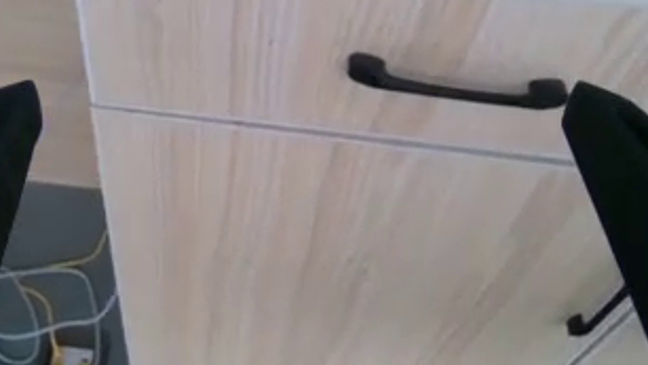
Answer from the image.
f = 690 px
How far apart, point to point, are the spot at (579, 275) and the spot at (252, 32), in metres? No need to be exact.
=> The distance is about 0.34 m.
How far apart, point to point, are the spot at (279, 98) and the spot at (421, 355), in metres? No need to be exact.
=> The distance is about 0.37 m.
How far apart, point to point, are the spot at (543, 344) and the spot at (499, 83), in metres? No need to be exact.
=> The distance is about 0.35 m.
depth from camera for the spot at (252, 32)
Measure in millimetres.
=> 378 mm or so.
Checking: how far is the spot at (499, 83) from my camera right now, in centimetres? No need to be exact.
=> Approximately 40 cm.
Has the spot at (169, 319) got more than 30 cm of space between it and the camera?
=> yes
